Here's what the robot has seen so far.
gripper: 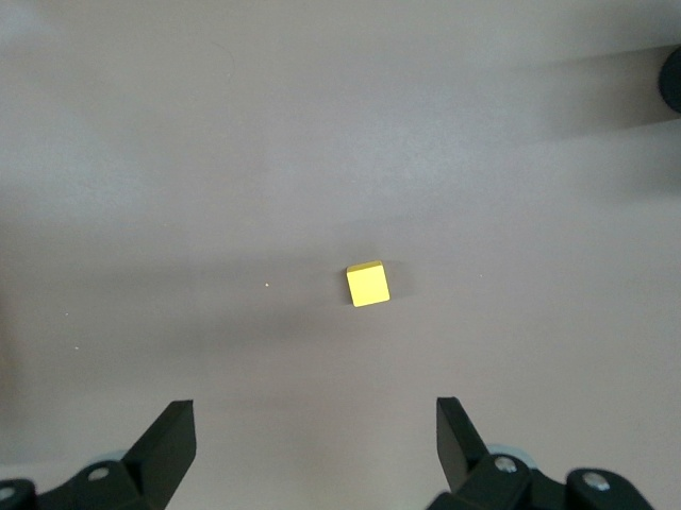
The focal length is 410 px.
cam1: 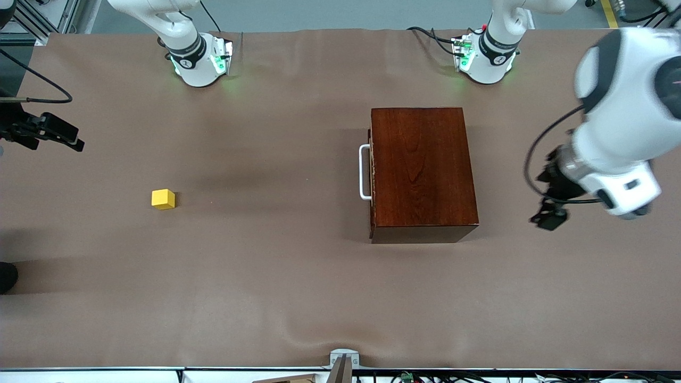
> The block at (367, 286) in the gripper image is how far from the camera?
roughly 22.0 in
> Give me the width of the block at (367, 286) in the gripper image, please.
roughly 2.1 in
